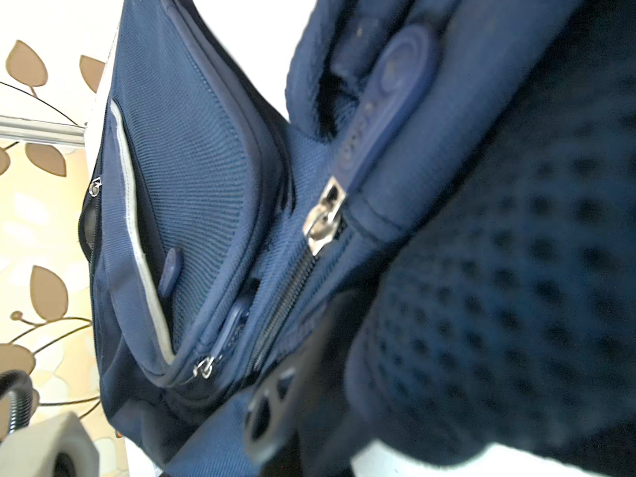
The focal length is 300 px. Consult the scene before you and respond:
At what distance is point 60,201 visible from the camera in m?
0.623

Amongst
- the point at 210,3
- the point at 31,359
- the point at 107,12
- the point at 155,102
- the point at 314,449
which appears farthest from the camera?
the point at 31,359

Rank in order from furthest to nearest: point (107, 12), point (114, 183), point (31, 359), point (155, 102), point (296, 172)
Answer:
point (31, 359)
point (107, 12)
point (114, 183)
point (155, 102)
point (296, 172)

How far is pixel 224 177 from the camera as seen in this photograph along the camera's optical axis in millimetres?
106

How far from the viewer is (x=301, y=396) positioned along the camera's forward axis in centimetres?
7.6

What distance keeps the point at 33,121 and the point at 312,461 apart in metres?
0.851

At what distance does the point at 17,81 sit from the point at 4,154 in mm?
164

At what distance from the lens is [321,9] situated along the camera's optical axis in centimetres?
6.6

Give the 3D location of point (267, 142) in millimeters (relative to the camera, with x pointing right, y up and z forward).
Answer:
(-16, 29, 94)

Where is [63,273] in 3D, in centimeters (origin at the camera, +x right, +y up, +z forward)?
(-54.3, -7.1, 60.0)

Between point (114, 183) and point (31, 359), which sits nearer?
point (114, 183)

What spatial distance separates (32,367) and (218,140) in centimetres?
71.8

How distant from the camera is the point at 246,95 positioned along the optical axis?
10.4 centimetres

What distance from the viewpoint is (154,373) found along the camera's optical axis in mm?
151

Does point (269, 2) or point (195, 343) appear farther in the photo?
point (195, 343)

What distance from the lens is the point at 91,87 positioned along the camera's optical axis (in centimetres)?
55.6

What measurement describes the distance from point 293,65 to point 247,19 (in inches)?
1.88

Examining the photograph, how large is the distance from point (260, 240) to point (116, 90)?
0.225 metres

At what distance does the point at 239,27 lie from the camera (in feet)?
0.351

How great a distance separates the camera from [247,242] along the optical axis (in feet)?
0.330

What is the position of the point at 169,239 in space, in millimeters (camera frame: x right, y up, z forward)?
(-83, 0, 161)

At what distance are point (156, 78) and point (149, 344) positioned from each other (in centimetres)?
13.6

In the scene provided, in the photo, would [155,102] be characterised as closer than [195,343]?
No
